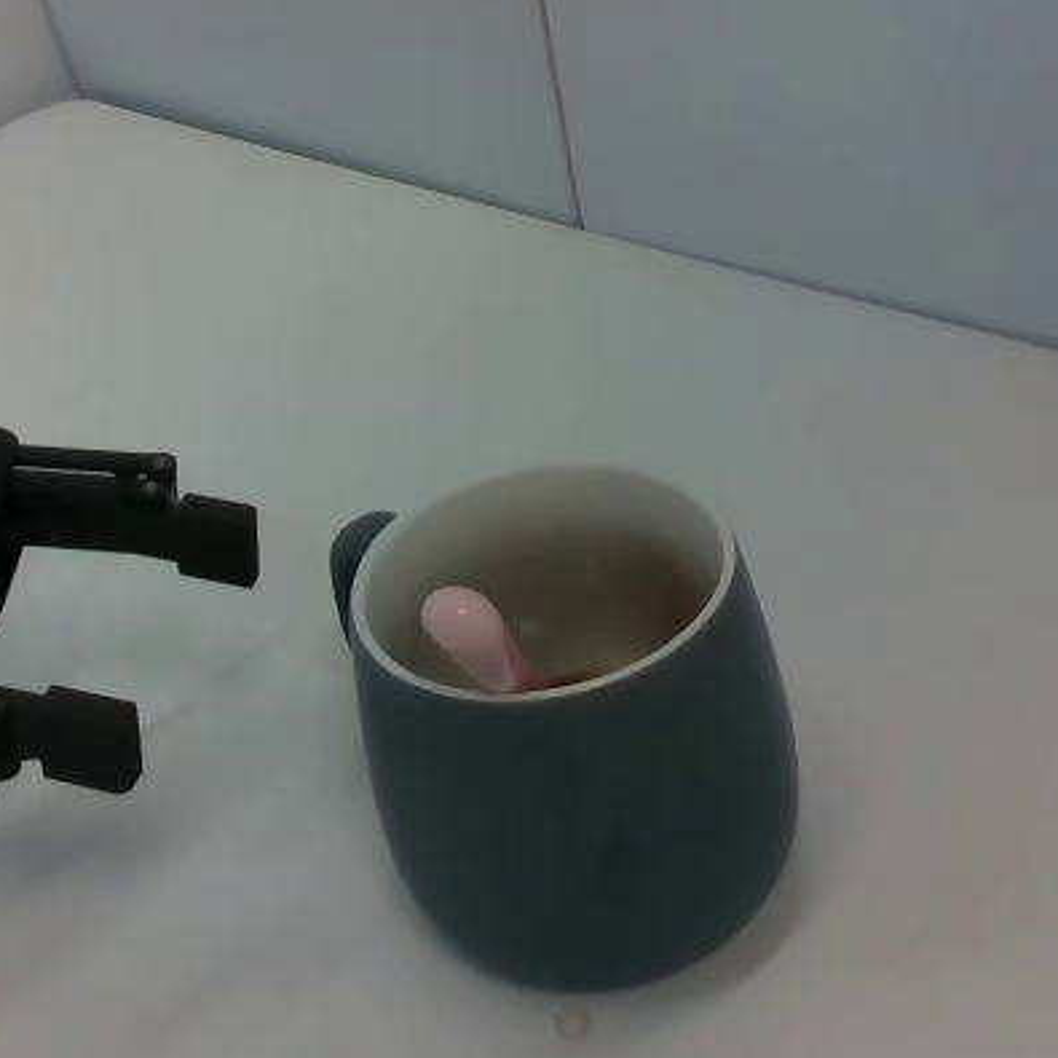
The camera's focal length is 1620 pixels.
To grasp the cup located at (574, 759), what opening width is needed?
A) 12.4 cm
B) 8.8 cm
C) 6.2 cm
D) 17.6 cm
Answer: B
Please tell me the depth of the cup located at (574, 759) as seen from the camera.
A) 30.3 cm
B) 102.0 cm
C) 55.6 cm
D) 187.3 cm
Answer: A
